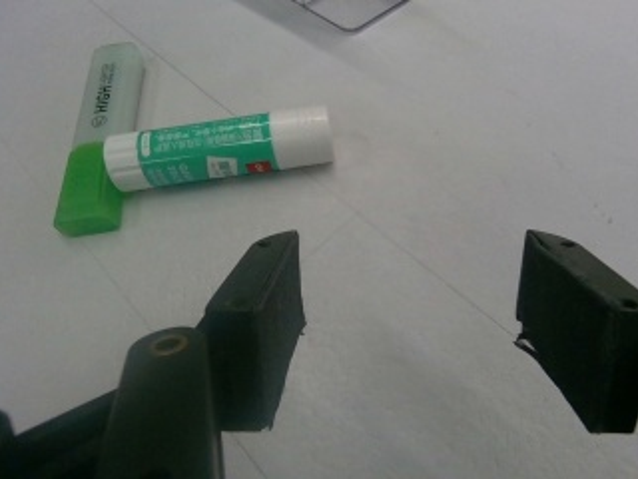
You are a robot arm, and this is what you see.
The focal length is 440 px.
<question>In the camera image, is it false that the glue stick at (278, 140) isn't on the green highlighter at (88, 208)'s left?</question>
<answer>no</answer>
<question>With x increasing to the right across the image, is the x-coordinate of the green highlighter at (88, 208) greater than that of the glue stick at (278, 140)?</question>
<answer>no</answer>
